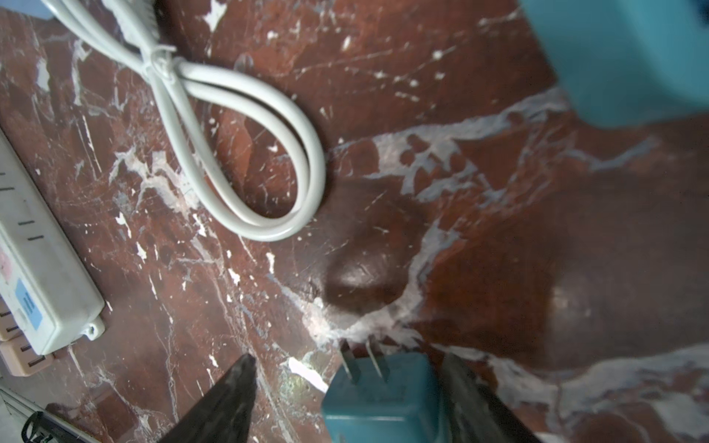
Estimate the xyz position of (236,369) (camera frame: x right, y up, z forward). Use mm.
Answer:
(-36, -45, 82)

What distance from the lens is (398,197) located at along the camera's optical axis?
88mm

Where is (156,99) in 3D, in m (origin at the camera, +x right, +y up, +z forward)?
(-0.078, 0.048, 0.103)

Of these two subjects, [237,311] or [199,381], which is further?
[199,381]

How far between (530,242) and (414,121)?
5.0cm

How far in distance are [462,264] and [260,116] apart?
3.58 inches

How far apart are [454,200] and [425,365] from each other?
0.058m

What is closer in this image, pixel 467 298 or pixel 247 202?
pixel 467 298

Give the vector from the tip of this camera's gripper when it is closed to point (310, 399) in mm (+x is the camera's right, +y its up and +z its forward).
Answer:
(-17, -37, 38)

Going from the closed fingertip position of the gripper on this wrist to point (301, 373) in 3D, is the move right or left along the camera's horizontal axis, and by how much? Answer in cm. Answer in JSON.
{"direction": "left", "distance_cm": 2.1}

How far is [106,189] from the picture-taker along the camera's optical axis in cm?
16.4

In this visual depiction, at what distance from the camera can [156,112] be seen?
12.8cm

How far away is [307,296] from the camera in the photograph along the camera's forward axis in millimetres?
116

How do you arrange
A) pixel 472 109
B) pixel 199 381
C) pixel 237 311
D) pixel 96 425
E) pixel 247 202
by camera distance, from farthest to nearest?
pixel 96 425 > pixel 199 381 > pixel 237 311 > pixel 247 202 > pixel 472 109

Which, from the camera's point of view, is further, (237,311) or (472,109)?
(237,311)

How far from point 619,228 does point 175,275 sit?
20.1 centimetres

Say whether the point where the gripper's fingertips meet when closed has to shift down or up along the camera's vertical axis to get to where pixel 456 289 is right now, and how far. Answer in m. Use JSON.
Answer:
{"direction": "up", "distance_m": 0.028}

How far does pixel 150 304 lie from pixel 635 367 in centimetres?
24.5

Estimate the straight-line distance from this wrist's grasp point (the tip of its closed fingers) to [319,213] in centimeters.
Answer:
5.6

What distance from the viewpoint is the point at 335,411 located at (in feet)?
0.304

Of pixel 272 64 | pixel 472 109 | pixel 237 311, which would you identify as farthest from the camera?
pixel 237 311

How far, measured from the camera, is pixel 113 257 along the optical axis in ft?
0.599

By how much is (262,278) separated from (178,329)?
9.3 centimetres

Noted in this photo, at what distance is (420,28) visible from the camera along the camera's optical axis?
2.91 inches

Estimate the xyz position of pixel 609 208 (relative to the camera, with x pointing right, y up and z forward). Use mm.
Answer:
(70, 4, 66)

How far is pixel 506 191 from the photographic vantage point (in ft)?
0.246

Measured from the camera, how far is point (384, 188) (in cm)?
9.0
